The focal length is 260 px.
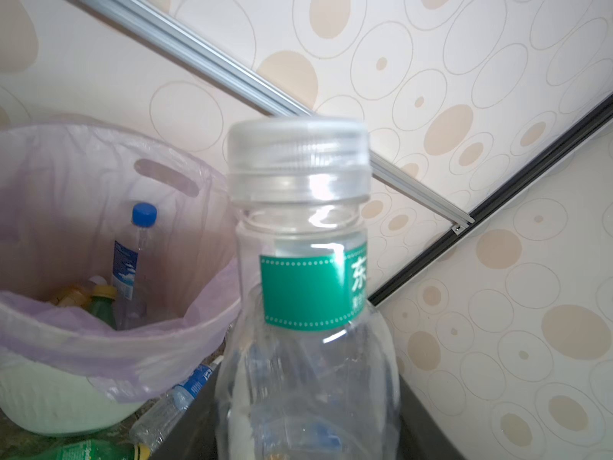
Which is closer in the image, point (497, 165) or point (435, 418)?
point (497, 165)

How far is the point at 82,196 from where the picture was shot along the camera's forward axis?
0.335 m

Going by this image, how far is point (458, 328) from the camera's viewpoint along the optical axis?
73.6cm

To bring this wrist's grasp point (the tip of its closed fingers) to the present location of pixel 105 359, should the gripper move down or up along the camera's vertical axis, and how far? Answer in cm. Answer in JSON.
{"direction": "down", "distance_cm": 3.4}

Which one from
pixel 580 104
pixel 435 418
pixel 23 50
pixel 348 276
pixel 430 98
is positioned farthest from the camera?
pixel 435 418

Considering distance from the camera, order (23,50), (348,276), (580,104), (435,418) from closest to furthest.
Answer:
(348,276), (23,50), (580,104), (435,418)

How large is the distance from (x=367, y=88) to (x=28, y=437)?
2.151 feet

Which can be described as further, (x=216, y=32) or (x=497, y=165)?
(x=497, y=165)

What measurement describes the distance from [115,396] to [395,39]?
524 mm

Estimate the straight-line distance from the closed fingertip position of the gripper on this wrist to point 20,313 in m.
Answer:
0.186

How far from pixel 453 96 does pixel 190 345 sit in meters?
0.564

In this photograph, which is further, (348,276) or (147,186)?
(147,186)

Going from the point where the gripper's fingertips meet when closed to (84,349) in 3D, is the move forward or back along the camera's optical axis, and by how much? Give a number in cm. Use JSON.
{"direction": "forward", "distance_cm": 7.6}

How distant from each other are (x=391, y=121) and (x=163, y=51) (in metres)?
0.381

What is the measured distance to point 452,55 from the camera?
43.1cm

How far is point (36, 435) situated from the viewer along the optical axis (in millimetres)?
318

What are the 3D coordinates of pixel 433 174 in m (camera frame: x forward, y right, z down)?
(0.616, 0.302, -0.123)

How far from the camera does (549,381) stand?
57.2cm

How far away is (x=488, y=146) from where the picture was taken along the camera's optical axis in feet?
1.956

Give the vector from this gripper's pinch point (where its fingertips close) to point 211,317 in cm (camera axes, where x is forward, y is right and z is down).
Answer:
(13.6, -8.4, 2.3)

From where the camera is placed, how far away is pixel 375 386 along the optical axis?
0.236ft

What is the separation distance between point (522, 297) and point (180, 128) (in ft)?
2.719

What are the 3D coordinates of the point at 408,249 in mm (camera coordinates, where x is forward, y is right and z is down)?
(816, 322, 58)

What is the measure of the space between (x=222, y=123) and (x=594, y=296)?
81.2 cm

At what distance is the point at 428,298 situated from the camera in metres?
0.821

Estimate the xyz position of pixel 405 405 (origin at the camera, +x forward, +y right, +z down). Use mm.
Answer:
(71, 27, 45)

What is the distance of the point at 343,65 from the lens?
400 millimetres
